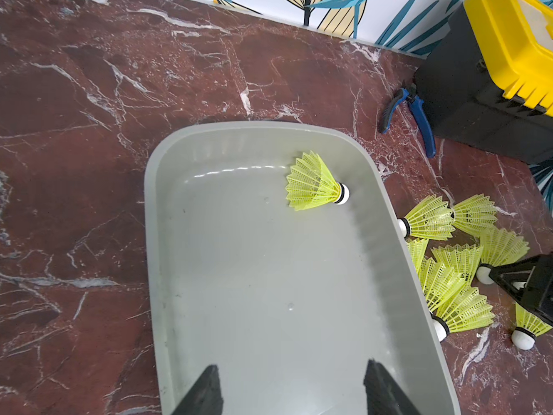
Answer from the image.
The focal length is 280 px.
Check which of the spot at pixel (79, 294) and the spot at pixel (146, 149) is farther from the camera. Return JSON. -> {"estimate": "spot at pixel (146, 149)"}
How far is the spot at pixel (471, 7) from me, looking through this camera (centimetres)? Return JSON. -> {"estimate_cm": 43}
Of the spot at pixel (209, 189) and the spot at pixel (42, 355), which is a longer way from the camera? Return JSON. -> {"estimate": "spot at pixel (209, 189)"}
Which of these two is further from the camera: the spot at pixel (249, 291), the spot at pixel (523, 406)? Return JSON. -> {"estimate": "spot at pixel (523, 406)"}
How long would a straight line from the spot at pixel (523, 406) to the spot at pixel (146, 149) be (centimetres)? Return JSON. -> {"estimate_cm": 58}
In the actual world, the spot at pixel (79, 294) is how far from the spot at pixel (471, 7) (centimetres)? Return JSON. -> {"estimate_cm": 62}
